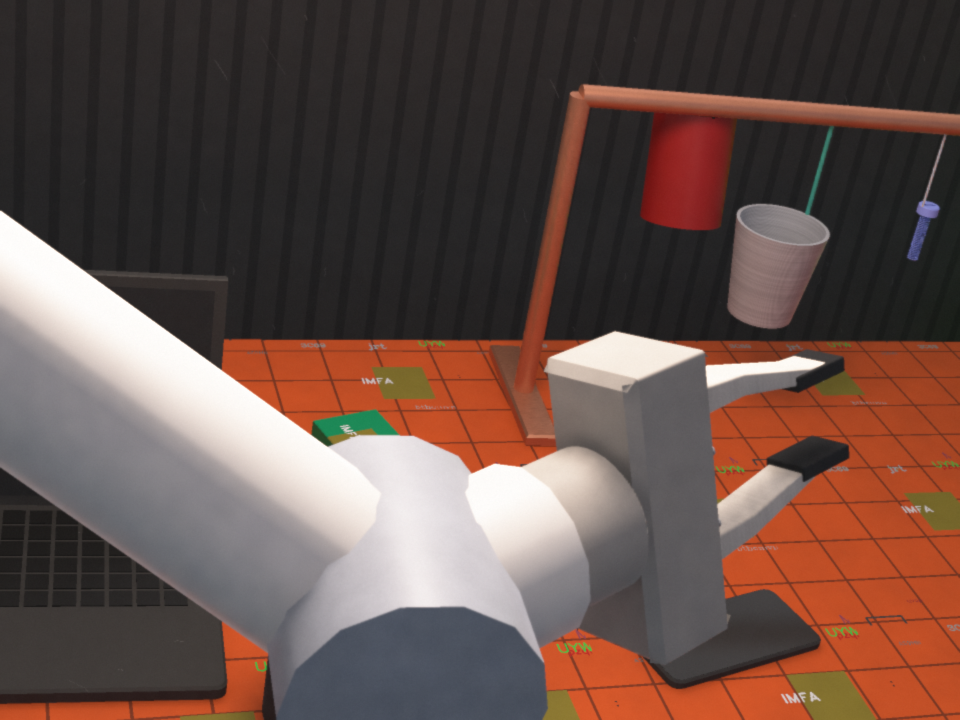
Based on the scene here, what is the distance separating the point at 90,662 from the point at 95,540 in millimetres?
133

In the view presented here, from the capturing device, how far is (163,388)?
1.854 ft

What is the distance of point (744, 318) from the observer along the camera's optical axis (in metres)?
1.402

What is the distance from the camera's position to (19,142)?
1.641 meters

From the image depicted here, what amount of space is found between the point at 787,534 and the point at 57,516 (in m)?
0.593

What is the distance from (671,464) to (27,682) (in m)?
0.544

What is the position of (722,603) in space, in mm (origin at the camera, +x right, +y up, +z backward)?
(107, -107, -696)

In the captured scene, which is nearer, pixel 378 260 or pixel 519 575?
pixel 519 575

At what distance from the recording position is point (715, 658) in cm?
115.6

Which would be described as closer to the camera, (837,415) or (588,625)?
(588,625)

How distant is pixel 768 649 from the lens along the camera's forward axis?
1.175 m

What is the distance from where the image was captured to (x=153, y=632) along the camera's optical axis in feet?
3.545

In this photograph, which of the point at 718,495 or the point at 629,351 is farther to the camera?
the point at 718,495

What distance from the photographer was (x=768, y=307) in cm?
138.7

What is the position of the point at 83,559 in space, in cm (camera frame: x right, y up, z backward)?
(-28.5, -14.3, -113.5)

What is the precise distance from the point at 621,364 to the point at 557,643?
0.540 m

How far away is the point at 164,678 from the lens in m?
1.043
